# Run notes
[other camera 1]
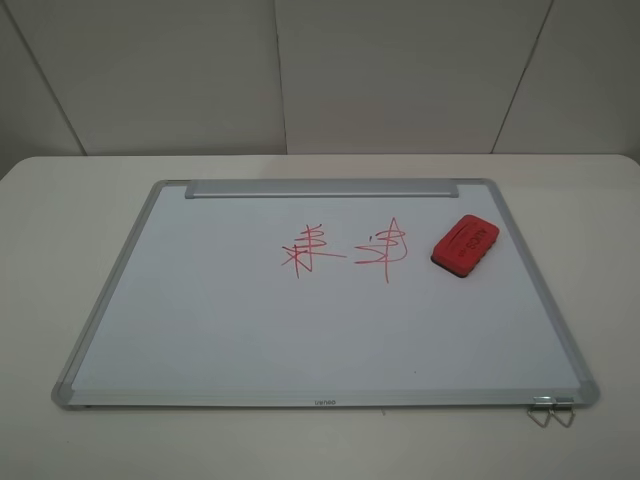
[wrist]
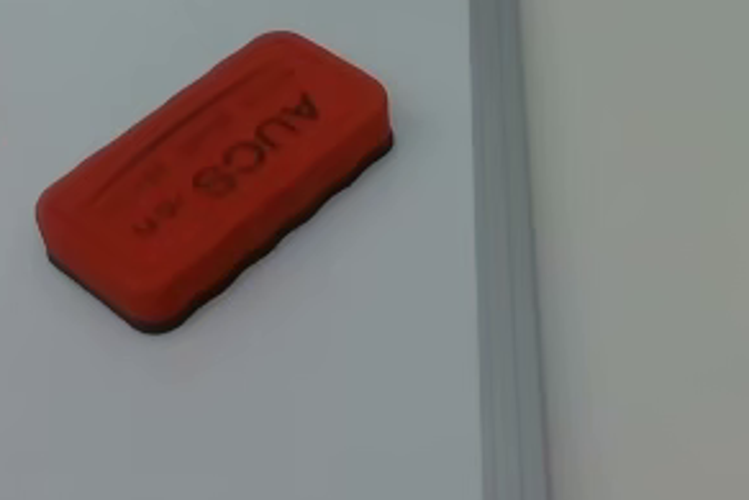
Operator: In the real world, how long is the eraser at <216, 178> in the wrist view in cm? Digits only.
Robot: 10.5
